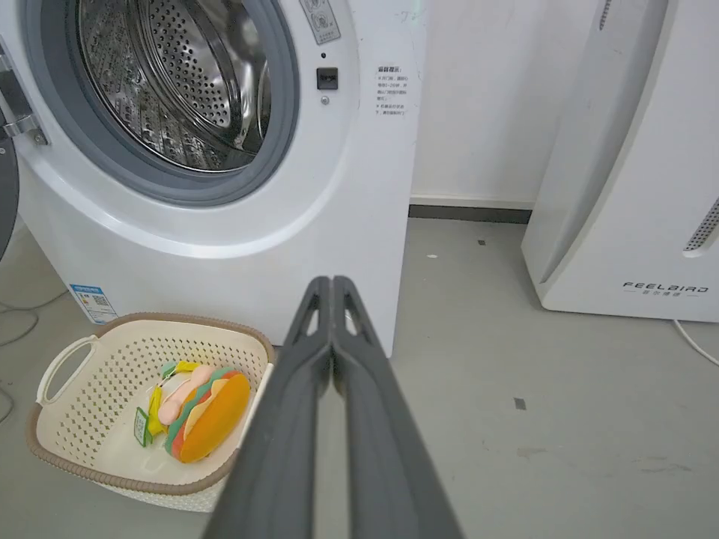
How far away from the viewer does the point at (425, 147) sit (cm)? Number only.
91.8

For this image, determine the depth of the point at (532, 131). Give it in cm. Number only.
87.3

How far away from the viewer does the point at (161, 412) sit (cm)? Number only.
51.2

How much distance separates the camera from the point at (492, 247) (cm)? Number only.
96.5

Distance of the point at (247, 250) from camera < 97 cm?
yep

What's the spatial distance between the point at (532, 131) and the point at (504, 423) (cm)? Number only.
63.9

